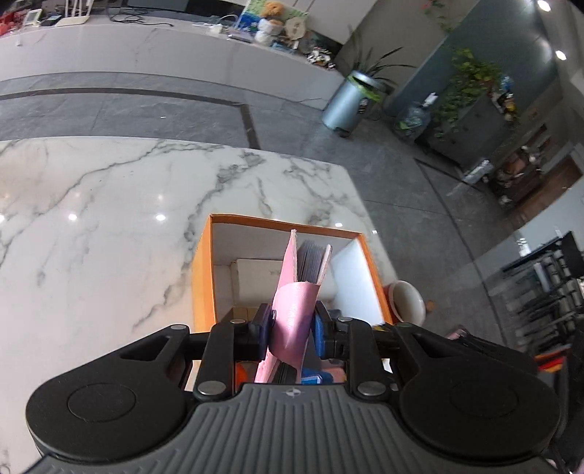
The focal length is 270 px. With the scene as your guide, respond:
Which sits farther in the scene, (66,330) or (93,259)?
(93,259)

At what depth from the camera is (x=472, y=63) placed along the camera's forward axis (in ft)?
5.292

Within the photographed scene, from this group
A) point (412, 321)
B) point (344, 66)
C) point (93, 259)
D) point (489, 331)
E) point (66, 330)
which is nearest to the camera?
point (66, 330)

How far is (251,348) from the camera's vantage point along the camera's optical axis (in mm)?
100

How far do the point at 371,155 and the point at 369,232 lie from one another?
136.1 centimetres

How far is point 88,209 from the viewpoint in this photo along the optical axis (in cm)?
31.2

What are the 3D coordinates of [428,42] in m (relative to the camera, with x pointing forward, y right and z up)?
(1.573, 1.122, 1.658)

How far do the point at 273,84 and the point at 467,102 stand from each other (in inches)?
71.61

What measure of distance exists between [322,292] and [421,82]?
2426 millimetres

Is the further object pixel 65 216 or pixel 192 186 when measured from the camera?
pixel 192 186

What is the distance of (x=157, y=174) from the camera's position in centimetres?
40.0

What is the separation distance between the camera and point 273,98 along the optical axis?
1568 mm

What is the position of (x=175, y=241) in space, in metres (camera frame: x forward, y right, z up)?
(0.359, -0.164, 0.002)

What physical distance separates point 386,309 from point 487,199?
13.042 ft

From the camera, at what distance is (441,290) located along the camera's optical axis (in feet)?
4.393

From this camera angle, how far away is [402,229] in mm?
1434

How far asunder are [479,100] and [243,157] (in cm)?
256.1

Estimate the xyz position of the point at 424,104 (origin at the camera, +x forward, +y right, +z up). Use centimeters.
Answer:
(203.0, 119.9, 126.3)

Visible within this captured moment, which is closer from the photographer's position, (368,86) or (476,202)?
(368,86)

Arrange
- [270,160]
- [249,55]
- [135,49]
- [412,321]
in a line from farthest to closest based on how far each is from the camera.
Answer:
[249,55], [135,49], [270,160], [412,321]

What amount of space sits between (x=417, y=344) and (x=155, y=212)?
0.385 metres

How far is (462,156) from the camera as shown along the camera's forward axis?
102.79 inches

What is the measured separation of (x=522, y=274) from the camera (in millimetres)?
2225
